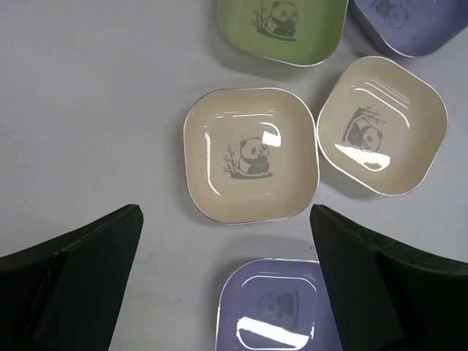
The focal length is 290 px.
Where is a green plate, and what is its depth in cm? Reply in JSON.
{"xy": [293, 32], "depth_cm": 34.7}
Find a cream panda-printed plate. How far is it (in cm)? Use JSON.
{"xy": [251, 142], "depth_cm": 33.7}
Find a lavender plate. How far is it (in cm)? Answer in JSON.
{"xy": [275, 307], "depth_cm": 32.9}
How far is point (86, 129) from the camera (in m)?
0.319
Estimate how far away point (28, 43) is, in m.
0.318
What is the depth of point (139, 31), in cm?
33.0
